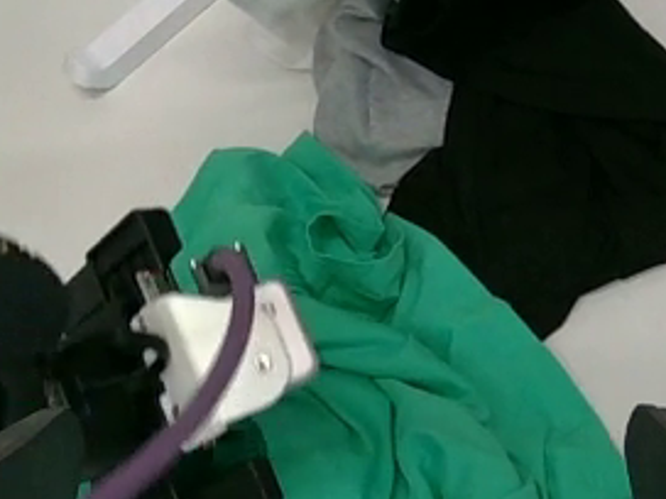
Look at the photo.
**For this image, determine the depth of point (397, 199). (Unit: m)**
Around 0.569 meters.

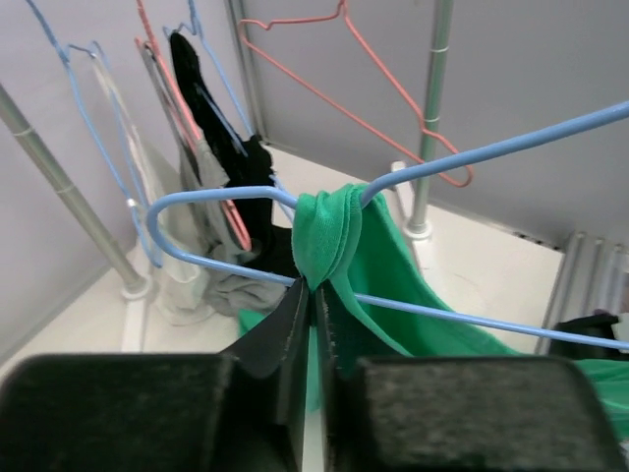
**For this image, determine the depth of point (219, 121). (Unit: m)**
Around 0.505 meters.

